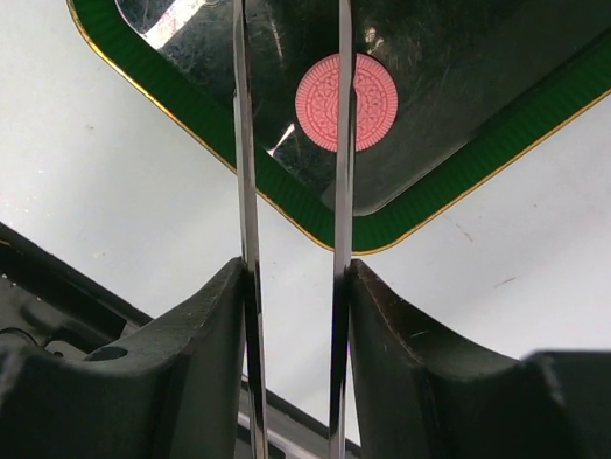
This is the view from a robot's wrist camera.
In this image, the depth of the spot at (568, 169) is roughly 22.4 centimeters.
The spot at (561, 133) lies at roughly 21.4 centimeters from the camera.
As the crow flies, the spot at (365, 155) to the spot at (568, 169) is 10.2 centimeters.
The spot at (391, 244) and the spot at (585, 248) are 11.6 centimeters apart.
